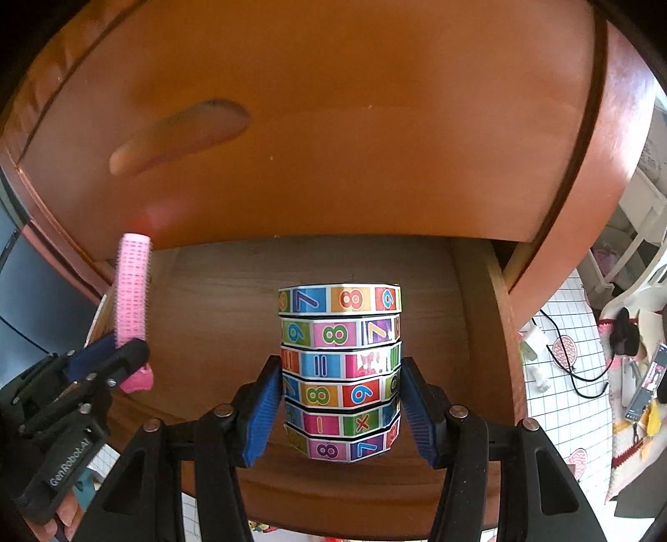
Can you estimate how wide the colourful number-puzzle cylinder actually is?
a: 0.9 cm
b: 4.7 cm
c: 2.7 cm
d: 1.6 cm
b
Find the depth of the colourful number-puzzle cylinder.
a: 8.7 cm
b: 33.1 cm
c: 4.5 cm
d: 17.0 cm
a
